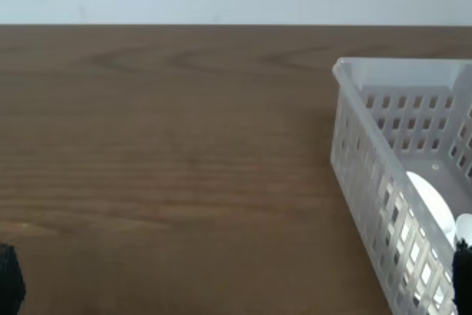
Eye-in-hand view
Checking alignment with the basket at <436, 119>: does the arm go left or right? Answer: right
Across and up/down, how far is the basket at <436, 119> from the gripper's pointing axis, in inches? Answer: right: 6.7 inches, down: 4.2 inches
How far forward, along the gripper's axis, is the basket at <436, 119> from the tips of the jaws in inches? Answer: 10.6 inches
